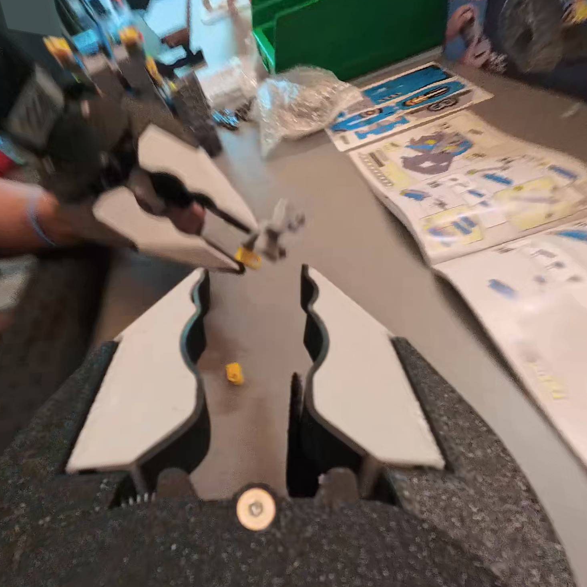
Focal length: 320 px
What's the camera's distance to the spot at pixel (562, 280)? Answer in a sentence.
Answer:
The scene depth at the spot at pixel (562, 280) is 21.7 centimeters.
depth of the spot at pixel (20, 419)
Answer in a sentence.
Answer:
The spot at pixel (20, 419) appears at a camera distance of 21.8 centimeters.
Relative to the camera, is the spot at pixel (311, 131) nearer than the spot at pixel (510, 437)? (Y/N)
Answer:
N
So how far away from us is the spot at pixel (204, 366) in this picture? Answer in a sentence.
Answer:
The estimated depth of the spot at pixel (204, 366) from the camera is 24.2 centimeters.
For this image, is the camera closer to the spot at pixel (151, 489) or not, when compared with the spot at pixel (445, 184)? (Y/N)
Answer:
Y
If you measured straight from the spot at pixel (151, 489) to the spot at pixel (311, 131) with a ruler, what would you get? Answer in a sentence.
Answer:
Taking depth into account, the spot at pixel (151, 489) and the spot at pixel (311, 131) are 39.6 centimeters apart.
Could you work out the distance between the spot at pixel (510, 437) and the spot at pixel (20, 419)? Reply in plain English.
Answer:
Straight-line distance, the spot at pixel (510, 437) to the spot at pixel (20, 419): 32.1 centimeters.
